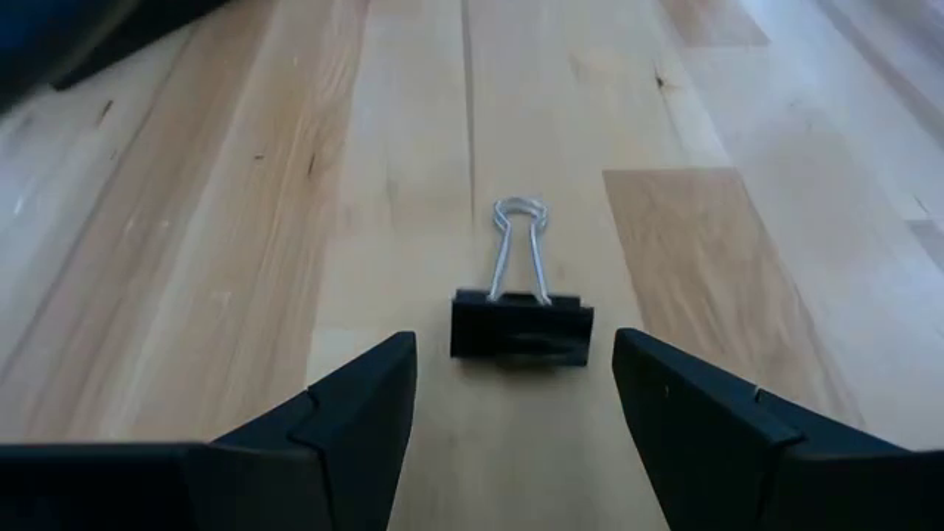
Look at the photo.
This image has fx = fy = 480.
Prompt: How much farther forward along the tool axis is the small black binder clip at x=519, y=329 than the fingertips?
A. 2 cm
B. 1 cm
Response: B

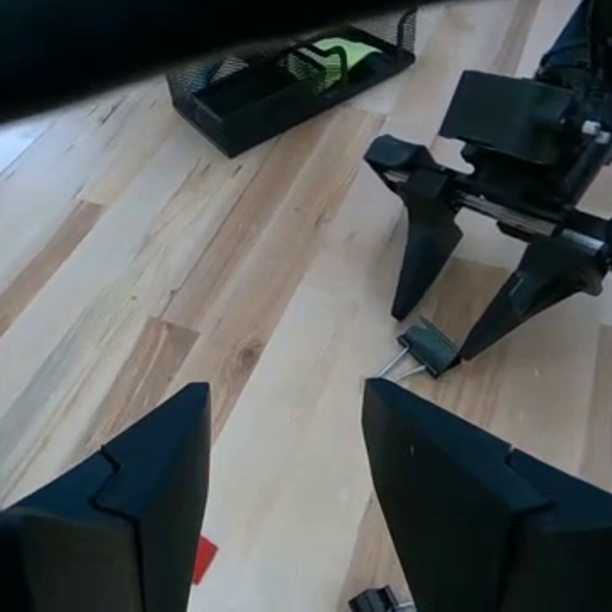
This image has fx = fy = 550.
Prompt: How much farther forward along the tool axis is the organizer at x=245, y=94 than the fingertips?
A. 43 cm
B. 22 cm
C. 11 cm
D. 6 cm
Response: A

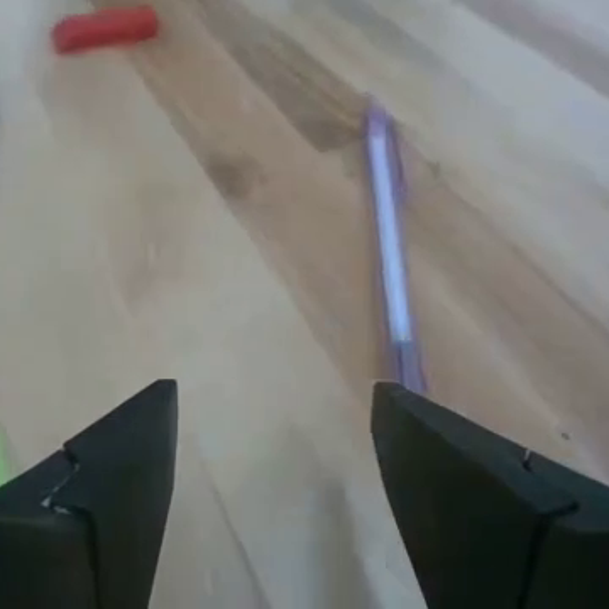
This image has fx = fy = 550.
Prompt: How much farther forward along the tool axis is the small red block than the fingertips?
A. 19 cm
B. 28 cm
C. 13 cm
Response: A

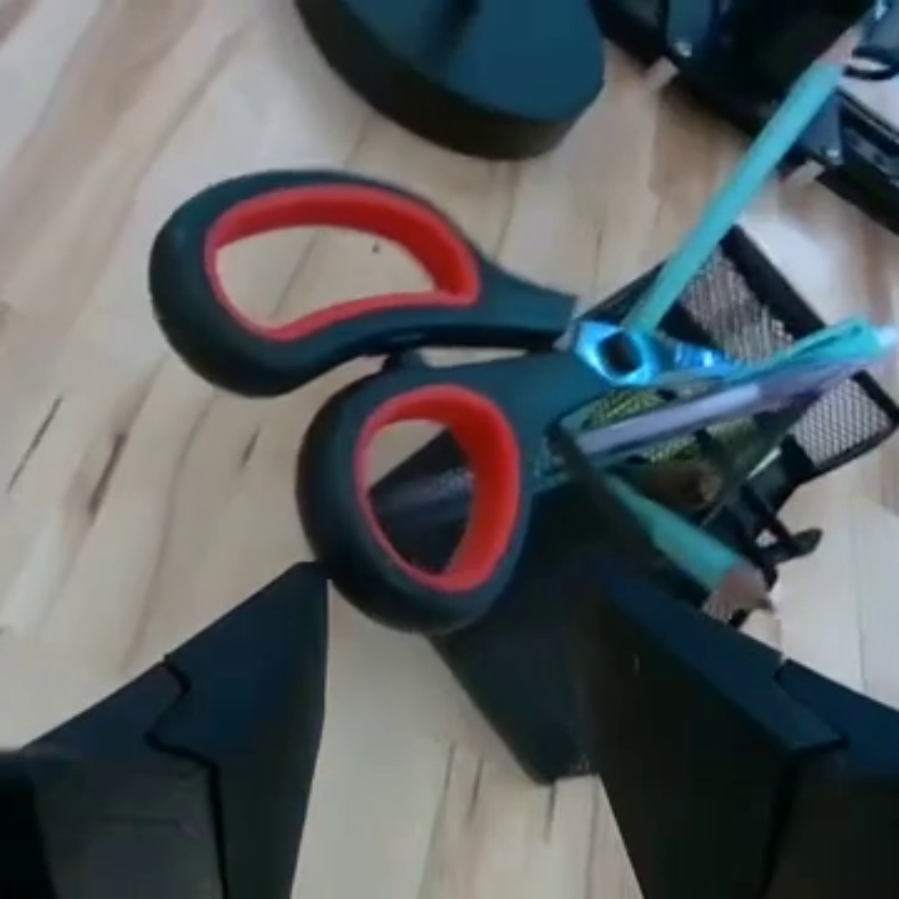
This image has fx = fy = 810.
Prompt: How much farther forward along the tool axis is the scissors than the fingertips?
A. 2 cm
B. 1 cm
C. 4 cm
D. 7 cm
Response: D

